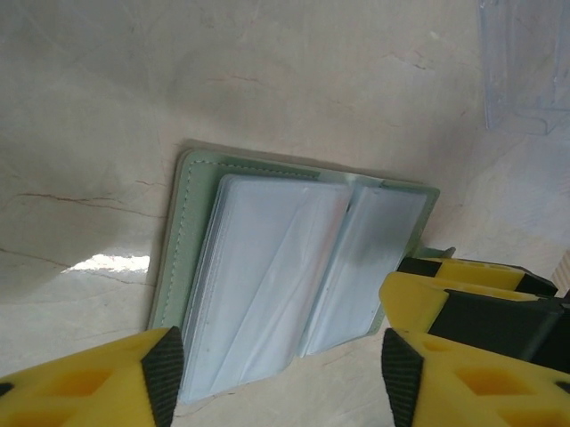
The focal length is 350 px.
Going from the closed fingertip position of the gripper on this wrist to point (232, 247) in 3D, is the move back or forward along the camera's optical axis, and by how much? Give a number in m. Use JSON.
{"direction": "forward", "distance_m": 0.031}

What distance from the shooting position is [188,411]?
0.16 m

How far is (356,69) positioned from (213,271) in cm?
9.3

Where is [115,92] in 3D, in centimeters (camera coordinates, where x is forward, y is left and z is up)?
(8.9, 4.2, 3.1)

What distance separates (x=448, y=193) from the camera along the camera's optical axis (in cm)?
22.5

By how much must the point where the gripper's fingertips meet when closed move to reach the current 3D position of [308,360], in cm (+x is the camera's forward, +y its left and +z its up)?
(11.6, -1.6, -5.2)

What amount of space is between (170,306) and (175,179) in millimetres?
45

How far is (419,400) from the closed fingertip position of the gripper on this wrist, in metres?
0.04

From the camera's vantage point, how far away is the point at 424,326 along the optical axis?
14.7 cm

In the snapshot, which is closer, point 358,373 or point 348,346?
point 348,346

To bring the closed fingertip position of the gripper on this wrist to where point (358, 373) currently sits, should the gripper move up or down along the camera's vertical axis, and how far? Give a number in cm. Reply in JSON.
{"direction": "down", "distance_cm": 8.4}

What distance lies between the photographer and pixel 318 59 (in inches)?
4.80

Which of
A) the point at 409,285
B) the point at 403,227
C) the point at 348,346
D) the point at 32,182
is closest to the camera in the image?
the point at 32,182

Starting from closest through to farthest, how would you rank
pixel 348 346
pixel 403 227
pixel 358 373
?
pixel 403 227, pixel 348 346, pixel 358 373

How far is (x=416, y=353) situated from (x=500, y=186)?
25.7 centimetres

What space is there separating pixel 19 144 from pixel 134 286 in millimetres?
55

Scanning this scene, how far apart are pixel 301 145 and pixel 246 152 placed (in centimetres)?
2.5

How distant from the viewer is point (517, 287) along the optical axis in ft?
0.61

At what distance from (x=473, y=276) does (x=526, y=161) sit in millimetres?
156

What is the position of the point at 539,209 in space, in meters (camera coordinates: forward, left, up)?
(0.372, -0.279, 0.006)

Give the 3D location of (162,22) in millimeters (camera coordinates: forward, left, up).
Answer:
(89, 30, 49)

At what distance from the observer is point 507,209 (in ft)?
1.02

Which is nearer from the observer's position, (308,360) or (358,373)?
(308,360)

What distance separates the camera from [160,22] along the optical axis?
0.09 m

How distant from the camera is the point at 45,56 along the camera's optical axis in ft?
0.26

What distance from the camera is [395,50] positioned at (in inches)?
5.62
